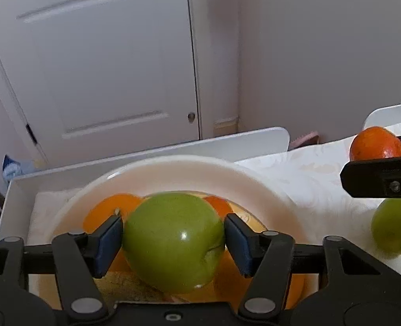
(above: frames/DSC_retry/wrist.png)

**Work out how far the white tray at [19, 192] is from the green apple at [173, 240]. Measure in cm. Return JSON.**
{"value_cm": 19.5}

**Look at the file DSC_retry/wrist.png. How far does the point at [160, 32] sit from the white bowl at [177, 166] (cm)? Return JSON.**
{"value_cm": 92.4}

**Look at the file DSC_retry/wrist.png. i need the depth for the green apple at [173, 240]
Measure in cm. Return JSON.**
{"value_cm": 12.1}

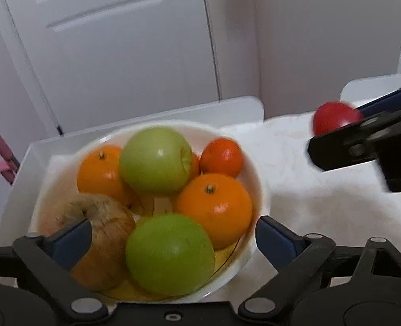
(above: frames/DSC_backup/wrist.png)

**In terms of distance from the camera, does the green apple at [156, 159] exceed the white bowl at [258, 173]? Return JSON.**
{"value": false}

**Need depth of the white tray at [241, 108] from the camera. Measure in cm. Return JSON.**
{"value_cm": 31.8}

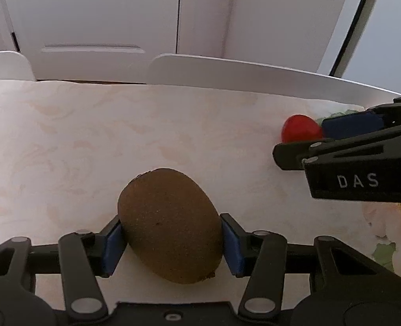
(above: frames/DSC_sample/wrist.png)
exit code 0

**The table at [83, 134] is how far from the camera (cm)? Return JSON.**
{"value_cm": 20.5}

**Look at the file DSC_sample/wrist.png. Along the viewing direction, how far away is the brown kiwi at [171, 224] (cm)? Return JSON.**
{"value_cm": 12.8}

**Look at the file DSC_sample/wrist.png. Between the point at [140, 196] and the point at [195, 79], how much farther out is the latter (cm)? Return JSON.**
{"value_cm": 9.5}

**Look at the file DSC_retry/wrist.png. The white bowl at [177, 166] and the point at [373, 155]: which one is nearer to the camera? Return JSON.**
{"value": "point at [373, 155]"}

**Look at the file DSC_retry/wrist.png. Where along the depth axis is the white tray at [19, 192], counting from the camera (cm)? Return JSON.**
{"value_cm": 23.7}

